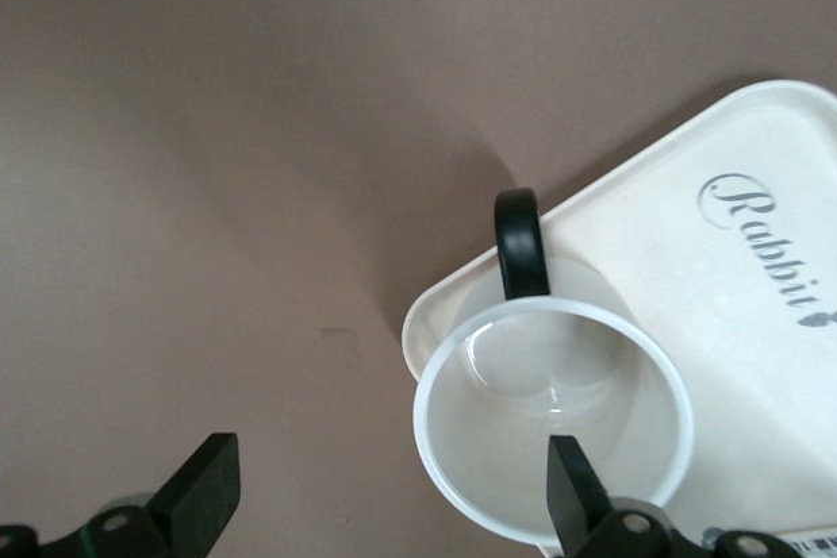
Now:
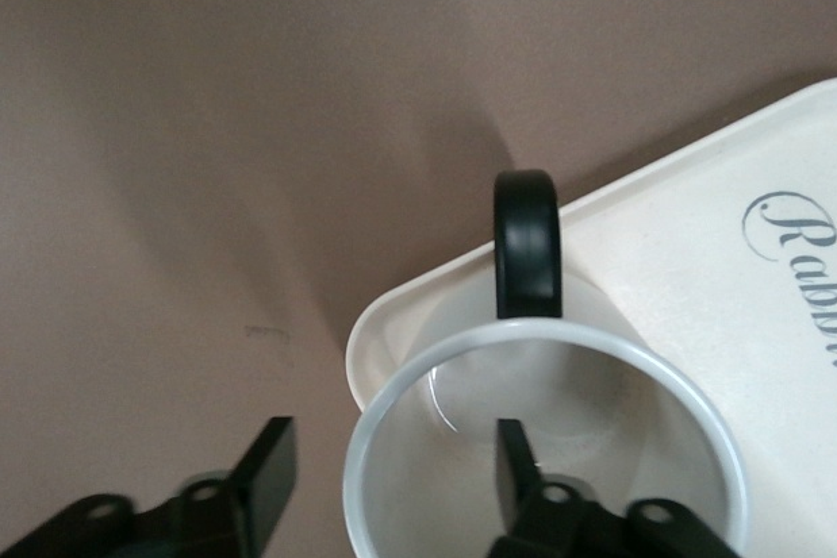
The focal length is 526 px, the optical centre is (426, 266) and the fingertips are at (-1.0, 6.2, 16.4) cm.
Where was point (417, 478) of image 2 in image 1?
[466, 426]
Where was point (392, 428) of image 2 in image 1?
[444, 392]
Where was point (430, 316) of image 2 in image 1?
[463, 303]
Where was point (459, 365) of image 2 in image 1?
[488, 338]
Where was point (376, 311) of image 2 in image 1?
[421, 304]
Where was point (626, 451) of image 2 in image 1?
[627, 391]
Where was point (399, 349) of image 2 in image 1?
[442, 331]
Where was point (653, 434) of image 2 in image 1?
[643, 377]
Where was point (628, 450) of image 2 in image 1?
[628, 390]
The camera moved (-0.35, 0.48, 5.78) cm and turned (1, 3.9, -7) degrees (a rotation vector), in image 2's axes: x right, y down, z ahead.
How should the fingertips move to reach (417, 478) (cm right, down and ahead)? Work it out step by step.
Same point in image 1: (466, 426)
Lens distortion: small
Corrected for the turn = (466, 426) rotated by (-1, -3.9, 7) degrees = (410, 437)
Parallax in y = 437 - 478 = -41 px
Pixels from centre = 437 - 266 = 171 px
Depth = (focal length · move down - pixels from centre · move ahead) / parallax = (526 · 0.48 - 171 · 5.78) / (-41) = (252.48 - 988.38) / (-41) = -735.9 / (-41) = 17.9 cm
Right of the camera = (x - centre x) · depth / focal length = (417 - 426) · 17.9 / 526 = -0.3 cm
Down from the camera = (y - centre y) · depth / focal length = (478 - 266) · 17.9 / 526 = 7.2 cm
Offset = (right, down, depth) - fingertips = (-0.3, 7.2, 17.9) - (-1.0, 6.2, 16.4) = (0.7, 1.0, 1.5) cm
Between the fingers? maybe
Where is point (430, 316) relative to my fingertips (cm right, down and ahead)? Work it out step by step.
Same point in image 1: (463, 303)
Lens distortion: small
Corrected for the turn = (463, 303) rotated by (-1, -3.9, 7) degrees = (422, 314)
Parallax in x = 422 - 430 = -8 px, too small to triangulate
Depth by eye ≈ 20.0 cm
Right of the camera = (x - centre x) · depth / focal length = (430 - 426) · 20.0 / 526 = 0.2 cm
Down from the camera = (y - centre y) · depth / focal length = (316 - 266) · 20.0 / 526 = 1.9 cm
Offset = (right, down, depth) - fingertips = (0.2, 1.9, 20.0) - (-1.0, 6.2, 16.4) = (1.2, -4.3, 3.6) cm
Between the fingers? no
